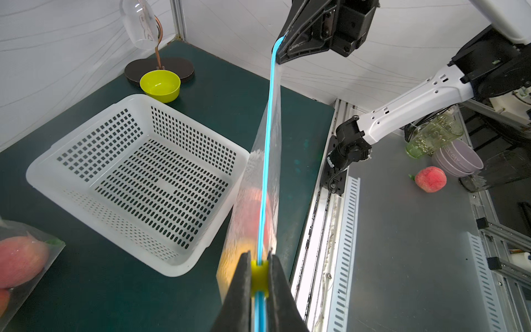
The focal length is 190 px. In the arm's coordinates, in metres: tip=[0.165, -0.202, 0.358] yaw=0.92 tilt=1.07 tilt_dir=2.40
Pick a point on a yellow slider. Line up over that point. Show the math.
Yellow slider: pixel (259, 277)
Spot straight below the gripper: (262, 265)
Offset right in the image ≈ -0.004 m
Offset up in the image ≈ -0.005 m
Image right, in the arm's axes = (cos(yaw), sin(yaw)) = (cos(0.92), sin(0.92)) = (0.606, 0.796)
Image up, in the arm's axes = (-sin(yaw), cos(yaw)) = (-0.796, 0.606)
Move = offset right * image right + offset up * image up = -0.004 * (0.606, 0.796) + (-0.005) * (-0.796, 0.606) = (0.002, -0.006) m
Goal = tip + move = (0.165, -0.202) + (0.002, -0.006) = (0.167, -0.208) m
Length of the move = sqrt(0.002^2 + (-0.006)^2) = 0.006 m
Lined up to begin with (within 0.02 m)? 0.006 < 0.02, so yes
